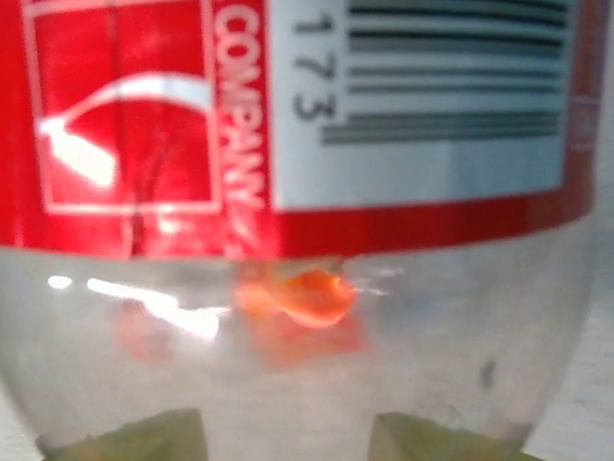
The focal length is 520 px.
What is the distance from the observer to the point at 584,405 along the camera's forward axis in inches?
7.73

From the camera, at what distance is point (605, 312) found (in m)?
0.20

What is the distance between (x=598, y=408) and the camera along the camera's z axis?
7.67 inches

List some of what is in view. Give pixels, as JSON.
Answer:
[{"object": "red label", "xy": [255, 83]}]

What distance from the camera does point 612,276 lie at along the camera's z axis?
20.6cm

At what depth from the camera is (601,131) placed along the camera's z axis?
222 millimetres
